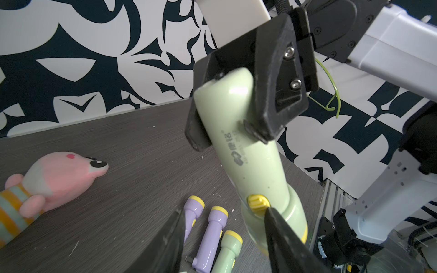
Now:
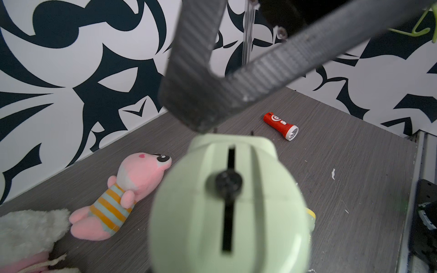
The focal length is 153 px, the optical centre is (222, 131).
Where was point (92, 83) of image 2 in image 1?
[27, 58]
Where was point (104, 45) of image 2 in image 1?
[60, 25]
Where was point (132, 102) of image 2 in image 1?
[76, 93]
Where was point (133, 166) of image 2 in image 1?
[54, 166]
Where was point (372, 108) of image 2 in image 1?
[300, 155]
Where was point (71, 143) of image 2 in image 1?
out of view
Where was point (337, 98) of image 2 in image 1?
[278, 141]
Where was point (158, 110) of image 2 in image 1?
[107, 111]
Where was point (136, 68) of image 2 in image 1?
[93, 60]
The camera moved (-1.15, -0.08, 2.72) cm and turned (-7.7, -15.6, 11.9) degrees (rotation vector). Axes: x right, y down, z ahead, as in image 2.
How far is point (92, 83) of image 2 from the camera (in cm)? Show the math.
In image 1: (27, 58)
Lens distortion: small, but non-square pixels can throw off triangulation
Depth ≈ 42.0 cm
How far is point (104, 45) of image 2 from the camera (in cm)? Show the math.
In image 1: (60, 25)
Lens distortion: small, but non-square pixels can throw off triangulation
Depth ≈ 40.2 cm
